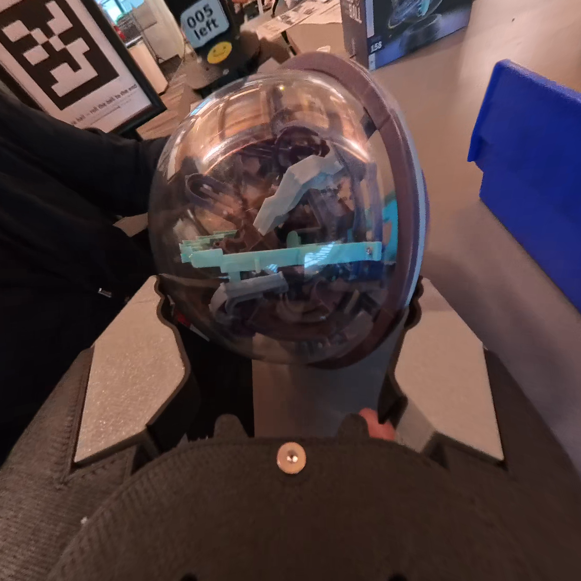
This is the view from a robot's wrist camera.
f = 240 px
Operator: How far away from the viewer does the spot at pixel (31,245) sit, in centimetres?
Robot: Approx. 29.0 cm.
Operator: How far from the camera would you say the spot at pixel (438,13) is, in centimetres?
Robot: Approx. 39.9 cm.
Operator: Is the spot at pixel (482,48) in excess of 10 cm from the lens? (yes/no)
Robot: Yes.
Operator: Length of the straight line joining the spot at pixel (532,123) and the spot at pixel (438,13), in centimetres?
Robot: Approx. 45.4 cm.
Operator: Less than 20 cm between the lens and the spot at pixel (78,180)? (yes/no)
Robot: No.
Operator: Is the spot at pixel (532,123) at a shallower depth than the spot at pixel (520,414)? (yes/no)
Robot: No.
Operator: How far does the camera sit from the spot at pixel (140,149), in centimetres?
Robot: Approx. 39.2 cm.
